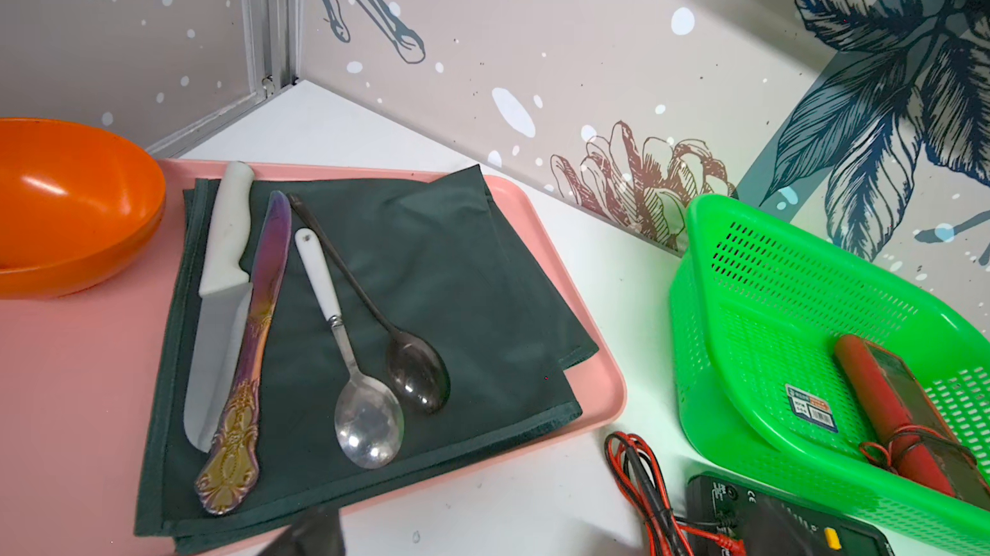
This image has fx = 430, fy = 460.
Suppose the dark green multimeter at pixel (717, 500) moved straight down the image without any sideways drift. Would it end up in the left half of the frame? no
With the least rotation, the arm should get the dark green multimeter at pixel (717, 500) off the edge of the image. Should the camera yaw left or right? left
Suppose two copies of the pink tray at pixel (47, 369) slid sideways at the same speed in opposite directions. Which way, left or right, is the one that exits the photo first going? left
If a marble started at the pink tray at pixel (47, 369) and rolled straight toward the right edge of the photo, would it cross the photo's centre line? yes
